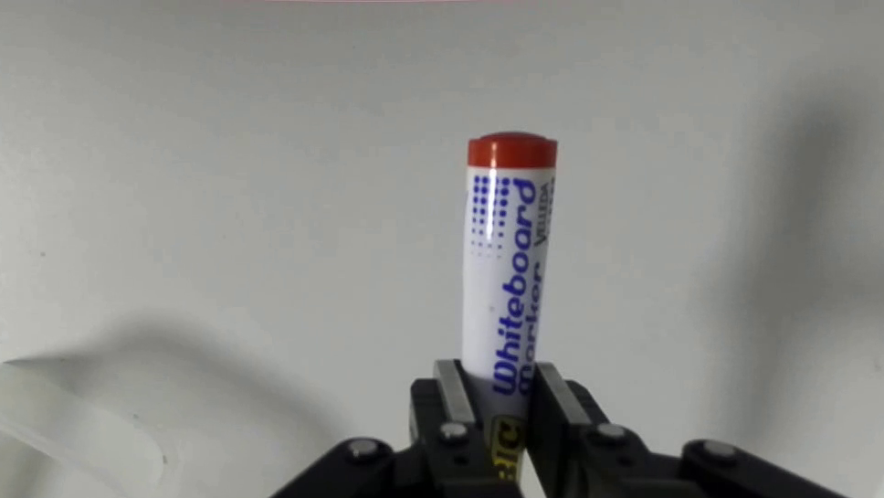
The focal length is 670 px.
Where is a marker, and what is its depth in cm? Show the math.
Location: (510, 266)
Opposite edges: (463, 301), (540, 306)
Size in pixels = √((540 − 463)² + (306 − 301)²) = 77 px
Real size ≈ 1.7 cm
Distance = focal length × real size ÷ size in pixels = 670 × 1.7 ÷ 77 = 14.8 cm
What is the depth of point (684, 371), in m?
0.260
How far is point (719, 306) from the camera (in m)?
0.250
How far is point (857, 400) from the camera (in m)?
0.256
